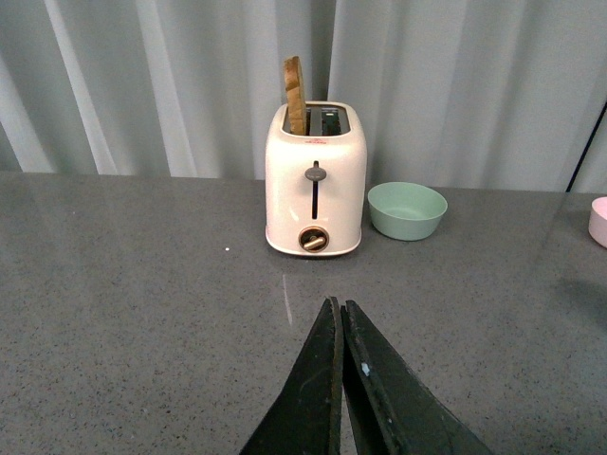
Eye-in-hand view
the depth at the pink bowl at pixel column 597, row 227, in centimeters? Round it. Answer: The camera is 56 cm from the pink bowl at pixel column 597, row 227.
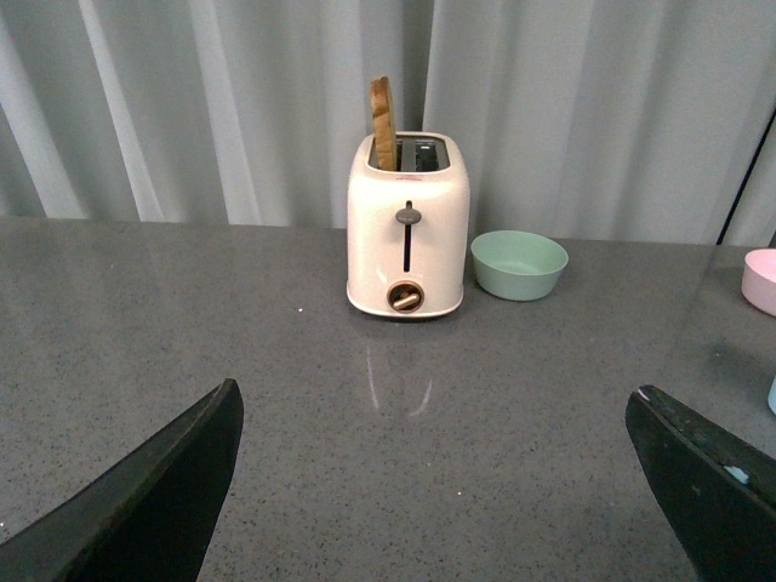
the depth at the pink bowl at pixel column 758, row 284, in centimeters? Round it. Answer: The camera is 58 cm from the pink bowl at pixel column 758, row 284.
